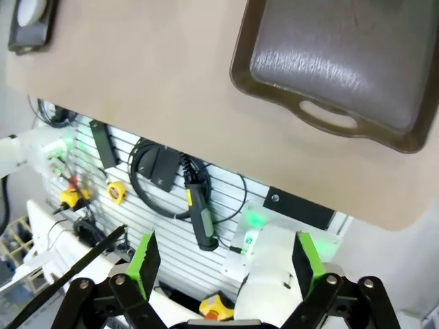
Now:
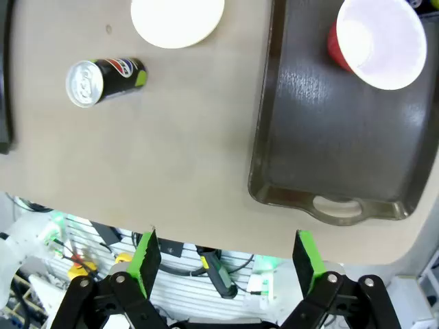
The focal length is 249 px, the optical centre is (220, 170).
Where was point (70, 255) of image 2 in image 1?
[69, 176]
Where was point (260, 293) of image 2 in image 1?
[241, 250]
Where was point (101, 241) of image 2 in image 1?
[100, 166]
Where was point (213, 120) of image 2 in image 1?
[211, 14]
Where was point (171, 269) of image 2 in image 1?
[158, 207]
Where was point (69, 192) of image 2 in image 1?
[78, 86]
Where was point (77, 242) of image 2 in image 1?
[79, 166]
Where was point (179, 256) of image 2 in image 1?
[167, 191]
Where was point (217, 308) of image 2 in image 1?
[195, 270]
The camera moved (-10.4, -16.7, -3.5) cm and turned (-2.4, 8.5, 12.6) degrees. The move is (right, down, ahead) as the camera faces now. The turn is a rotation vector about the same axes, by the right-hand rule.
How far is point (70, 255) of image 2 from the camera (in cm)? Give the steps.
Match in image 1: (69, 176)
Lens distortion: too large to triangulate
Depth by eye: about 68.9 cm
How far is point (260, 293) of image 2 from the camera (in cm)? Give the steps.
Match in image 1: (241, 250)
Lens distortion: too large to triangulate
Depth by eye: about 60.4 cm
